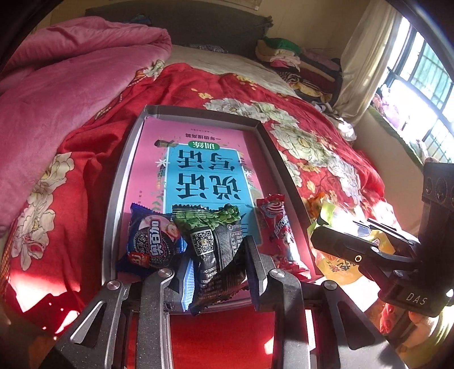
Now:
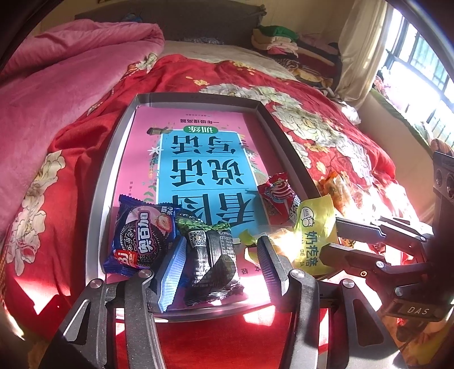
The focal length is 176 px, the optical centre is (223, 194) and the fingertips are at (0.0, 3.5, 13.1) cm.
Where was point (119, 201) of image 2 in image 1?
[131, 209]
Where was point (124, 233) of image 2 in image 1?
[137, 238]
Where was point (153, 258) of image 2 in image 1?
[163, 260]
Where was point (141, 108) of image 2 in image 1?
[149, 120]
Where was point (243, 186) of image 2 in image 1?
[240, 201]
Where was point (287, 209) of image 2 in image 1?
[274, 224]
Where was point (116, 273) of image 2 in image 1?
[128, 273]
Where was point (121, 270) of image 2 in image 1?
[133, 270]
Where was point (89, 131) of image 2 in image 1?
[100, 137]
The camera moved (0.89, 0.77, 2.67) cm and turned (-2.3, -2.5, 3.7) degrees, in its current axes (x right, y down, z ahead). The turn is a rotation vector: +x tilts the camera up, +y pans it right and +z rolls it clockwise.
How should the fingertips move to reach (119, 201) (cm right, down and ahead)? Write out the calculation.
Match in image 1: (131, 209)
Lens distortion: too large to triangulate
Depth ~ 14.3 cm
Right of the camera ~ -9.6 cm
Down from the camera ~ 0.7 cm
Offset = (right, down, depth) - fingertips = (-9.6, 0.7, 14.3) - (0.0, 3.5, 13.1) = (-9.6, -2.8, 1.2) cm
Would closing now pinch that exact spot? no
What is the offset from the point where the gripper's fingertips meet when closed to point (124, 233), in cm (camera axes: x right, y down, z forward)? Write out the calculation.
Match in image 1: (137, 238)
Lens distortion: too large to triangulate
Depth ~ 11.8 cm
Right of the camera ~ -7.7 cm
Down from the camera ~ 3.0 cm
Offset = (right, down, depth) - fingertips = (-7.7, 3.0, 11.8) - (0.0, 3.5, 13.1) = (-7.7, -0.5, -1.3) cm
Would closing now pinch that exact spot? no
